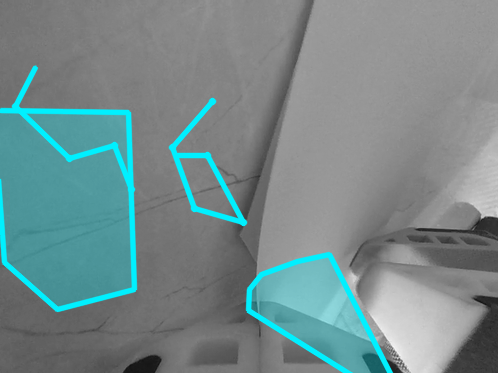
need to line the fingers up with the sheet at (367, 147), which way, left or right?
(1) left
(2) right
2
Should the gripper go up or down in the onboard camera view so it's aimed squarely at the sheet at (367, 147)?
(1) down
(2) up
2
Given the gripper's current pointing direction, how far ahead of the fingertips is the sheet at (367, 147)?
0.028m
